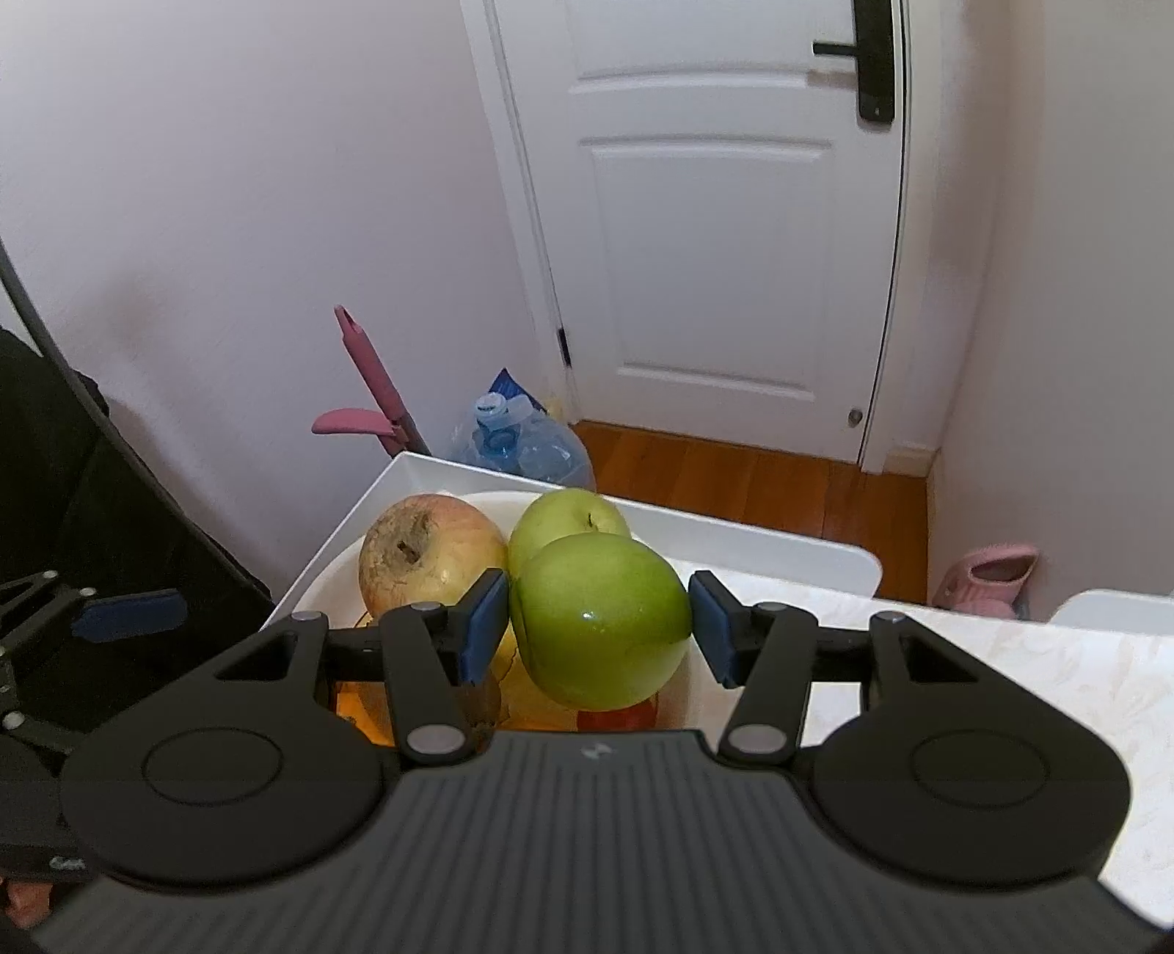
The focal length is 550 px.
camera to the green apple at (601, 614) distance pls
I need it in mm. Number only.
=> 119
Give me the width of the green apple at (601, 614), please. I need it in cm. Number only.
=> 4.3
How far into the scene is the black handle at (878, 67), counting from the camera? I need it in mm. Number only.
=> 644
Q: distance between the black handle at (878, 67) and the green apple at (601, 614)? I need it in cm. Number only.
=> 96.8
